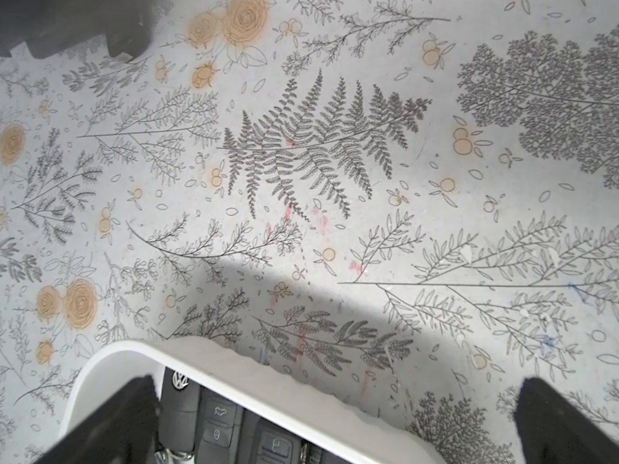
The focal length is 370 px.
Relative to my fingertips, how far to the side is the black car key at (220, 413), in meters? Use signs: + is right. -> -0.076
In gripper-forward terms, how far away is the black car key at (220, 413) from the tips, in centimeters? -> 9.3
